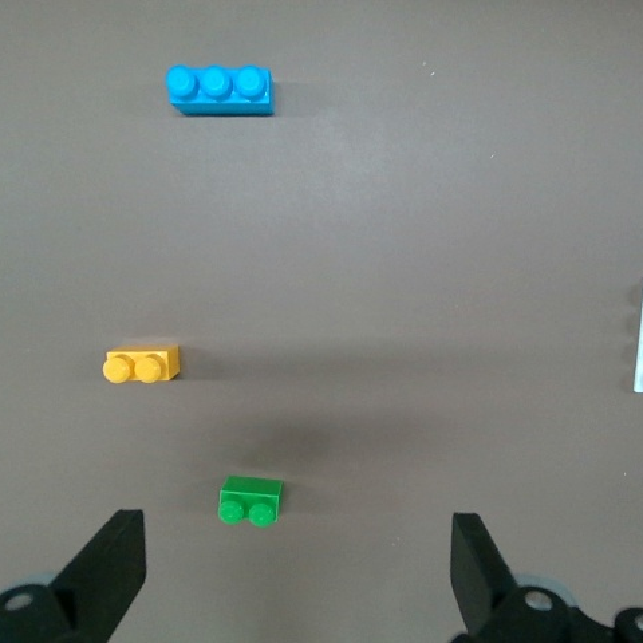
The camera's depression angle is 82°.
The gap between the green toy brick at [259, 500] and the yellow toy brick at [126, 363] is 5.1 in.
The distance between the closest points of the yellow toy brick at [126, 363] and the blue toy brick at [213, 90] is 9.1 in.
